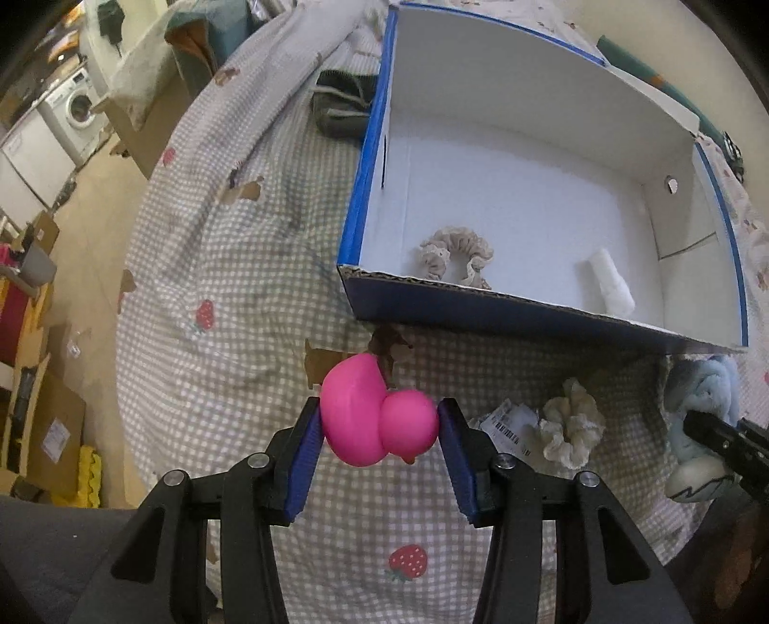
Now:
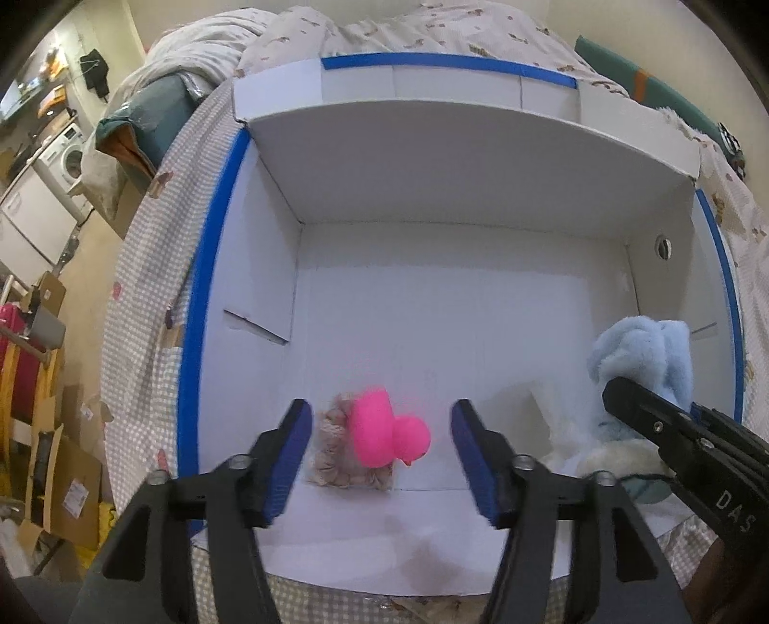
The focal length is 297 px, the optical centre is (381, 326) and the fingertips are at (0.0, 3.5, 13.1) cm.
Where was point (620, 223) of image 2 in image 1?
[639, 163]
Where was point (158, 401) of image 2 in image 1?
[210, 251]
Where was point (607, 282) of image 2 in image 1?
[630, 204]
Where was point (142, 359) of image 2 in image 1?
[194, 213]
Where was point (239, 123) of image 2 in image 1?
[390, 8]
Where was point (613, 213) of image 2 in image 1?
[635, 152]
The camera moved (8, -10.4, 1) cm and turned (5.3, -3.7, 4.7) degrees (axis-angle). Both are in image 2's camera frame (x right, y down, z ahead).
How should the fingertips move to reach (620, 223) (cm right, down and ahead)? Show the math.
In image 1: (639, 163)
Lens distortion: too large to triangulate
Estimated depth: about 18.9 cm
Right of the camera: about 21.5 cm
Down from the camera: about -9.2 cm
From the fingertips = (right, down, depth) - fingertips = (21.5, -9.2, 18.9) - (0.0, 3.5, 13.1) = (21.5, -12.7, 5.8) cm
Between the fingers? no
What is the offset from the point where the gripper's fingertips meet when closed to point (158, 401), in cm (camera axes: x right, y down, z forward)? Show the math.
In image 1: (210, 251)
Lens distortion: too large to triangulate
Estimated depth: about 22.0 cm
Right of the camera: about -21.4 cm
Down from the camera: about 7.2 cm
From the fingertips = (right, down, depth) - fingertips = (-21.4, 7.2, 22.0) - (0.0, 3.5, 13.1) = (-21.4, 3.7, 8.9) cm
Between the fingers? no
